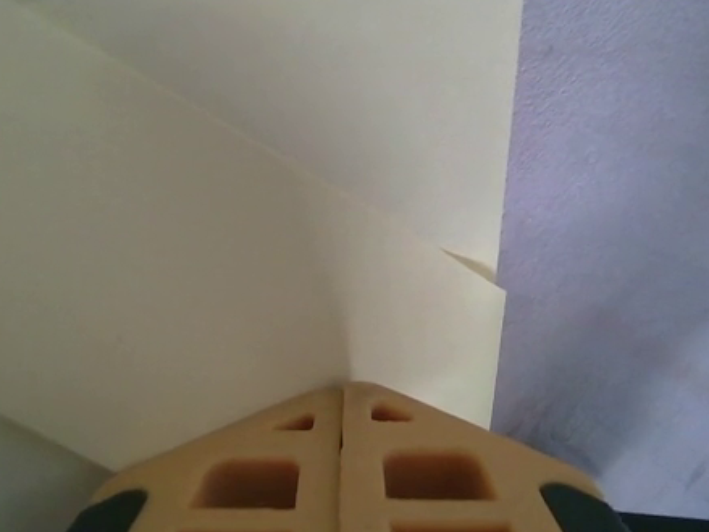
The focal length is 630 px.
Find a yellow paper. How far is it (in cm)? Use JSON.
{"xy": [349, 39], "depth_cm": 6.8}
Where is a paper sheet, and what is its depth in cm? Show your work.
Location: (55, 238)
Endpoints: (6, 415), (187, 101)
Span in pixels = √((187 - 6)² + (415 - 101)²) = 362 px
Actual span ≈ 3.4 cm
Depth = focal length · actual span / span in pixels = 630 · 3.4 / 362 = 5.9 cm
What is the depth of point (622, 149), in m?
0.120
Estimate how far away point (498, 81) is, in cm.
8.6
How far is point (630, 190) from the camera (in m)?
0.129
